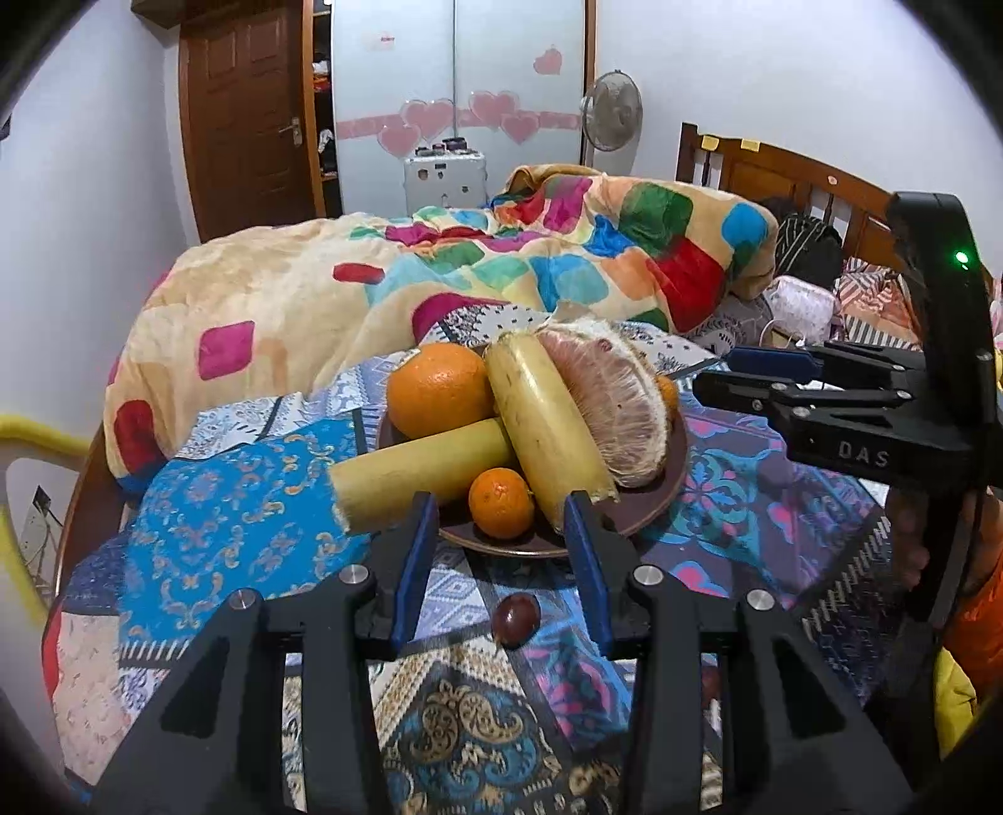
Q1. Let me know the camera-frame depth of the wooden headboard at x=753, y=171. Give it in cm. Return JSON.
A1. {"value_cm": 101.4}

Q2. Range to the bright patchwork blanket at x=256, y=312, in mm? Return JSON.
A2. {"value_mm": 450}

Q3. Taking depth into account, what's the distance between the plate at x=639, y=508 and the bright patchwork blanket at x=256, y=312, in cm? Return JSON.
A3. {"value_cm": 52.6}

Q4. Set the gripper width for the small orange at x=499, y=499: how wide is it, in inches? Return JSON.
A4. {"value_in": 1.1}

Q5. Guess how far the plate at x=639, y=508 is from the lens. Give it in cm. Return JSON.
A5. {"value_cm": 18.4}

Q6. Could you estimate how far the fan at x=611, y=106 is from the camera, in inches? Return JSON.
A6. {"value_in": 51.2}

